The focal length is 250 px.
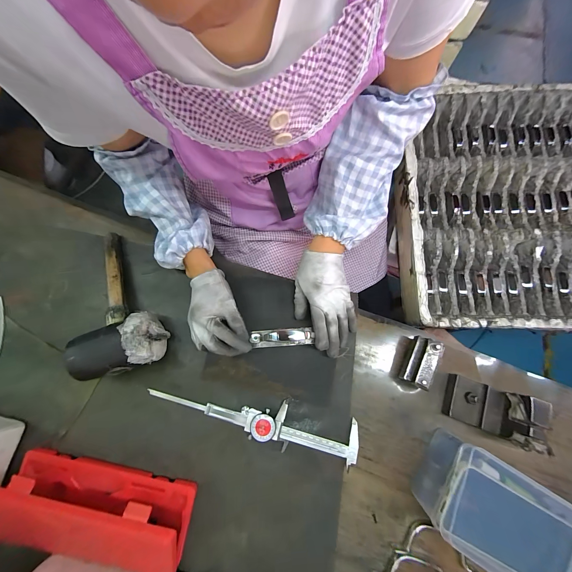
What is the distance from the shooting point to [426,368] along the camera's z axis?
35.2 centimetres

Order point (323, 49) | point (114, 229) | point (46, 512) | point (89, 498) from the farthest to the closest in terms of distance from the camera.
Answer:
point (114, 229), point (89, 498), point (46, 512), point (323, 49)

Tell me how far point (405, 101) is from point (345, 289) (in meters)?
0.26

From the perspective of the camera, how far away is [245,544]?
355 mm

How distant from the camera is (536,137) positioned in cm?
58.0

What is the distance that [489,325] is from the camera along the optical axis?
479mm

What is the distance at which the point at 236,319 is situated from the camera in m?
0.37

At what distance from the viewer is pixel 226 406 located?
38.5cm

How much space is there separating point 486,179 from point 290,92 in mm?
567

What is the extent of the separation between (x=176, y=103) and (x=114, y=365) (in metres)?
0.33

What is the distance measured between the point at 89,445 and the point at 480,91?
103.5 cm

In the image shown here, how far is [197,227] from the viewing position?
37.9cm

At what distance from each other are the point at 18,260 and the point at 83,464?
14.81 inches

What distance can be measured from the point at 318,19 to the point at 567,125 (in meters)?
0.76

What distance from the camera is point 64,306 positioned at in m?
0.43

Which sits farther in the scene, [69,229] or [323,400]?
[69,229]

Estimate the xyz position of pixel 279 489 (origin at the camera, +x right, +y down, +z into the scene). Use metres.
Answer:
(-0.009, 0.300, 0.368)

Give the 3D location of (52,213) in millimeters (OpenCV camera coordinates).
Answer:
(-448, -139, 480)

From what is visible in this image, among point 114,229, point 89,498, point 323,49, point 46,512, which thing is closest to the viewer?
point 323,49

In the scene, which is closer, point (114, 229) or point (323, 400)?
point (323, 400)

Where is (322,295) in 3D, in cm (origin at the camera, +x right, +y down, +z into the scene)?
(5.5, 1.4, 37.8)

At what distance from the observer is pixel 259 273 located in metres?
0.44
